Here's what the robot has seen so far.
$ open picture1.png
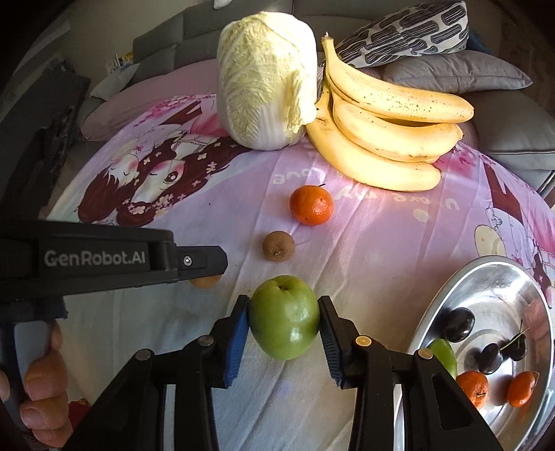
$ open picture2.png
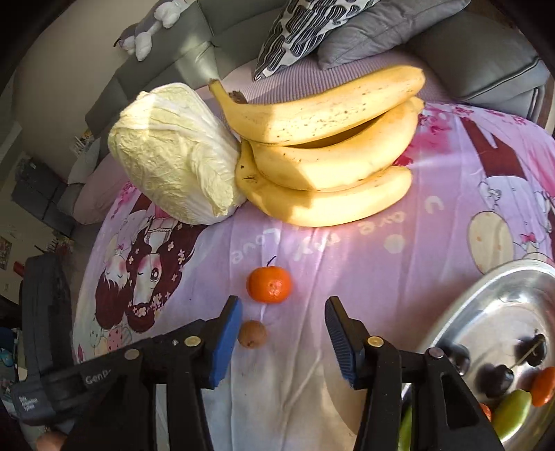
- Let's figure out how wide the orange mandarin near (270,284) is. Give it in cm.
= 3.8
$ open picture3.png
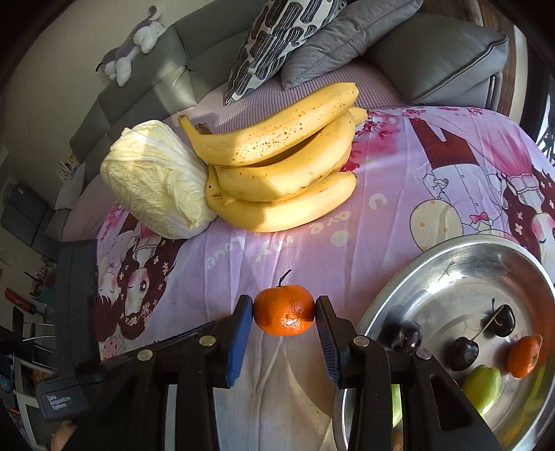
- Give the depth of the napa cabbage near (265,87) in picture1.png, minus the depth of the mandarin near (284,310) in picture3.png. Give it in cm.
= 4.4
